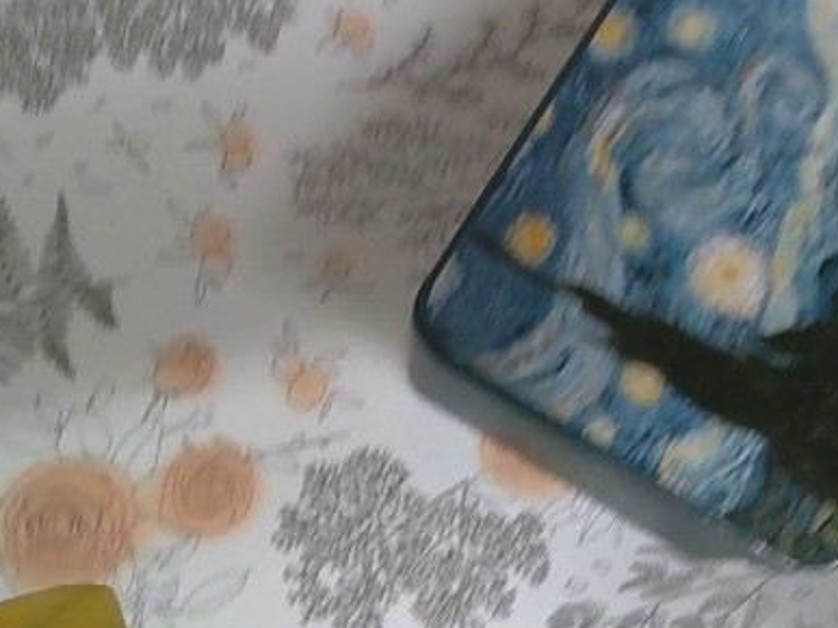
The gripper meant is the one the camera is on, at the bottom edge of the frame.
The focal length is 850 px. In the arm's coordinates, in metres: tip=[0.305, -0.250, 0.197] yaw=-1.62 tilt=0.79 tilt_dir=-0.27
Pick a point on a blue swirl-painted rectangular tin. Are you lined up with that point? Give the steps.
Blue swirl-painted rectangular tin: pixel (702, 265)
Spot straight below the gripper: (421, 597)
Error right in the picture ≈ 0.068 m
Error up in the picture ≈ 0.084 m
Picture right, in the arm's axes = (cos(yaw), sin(yaw)) = (cos(-1.62), sin(-1.62)) = (-0.049, -0.999)
Picture up, in the arm's axes = (-sin(yaw), cos(yaw)) = (0.999, -0.049)
Move = error right × picture right + error up × picture up = 0.068 × (-0.049, -0.999) + 0.084 × (0.999, -0.049) = (0.081, -0.072) m
Goal = tip + move = (0.305, -0.250) + (0.081, -0.072) = (0.386, -0.322) m
Length of the move = √(0.081² + (-0.072)²) = 0.108 m
Lined up (within 0.02 m)? 0.108 ≥ 0.02, so no
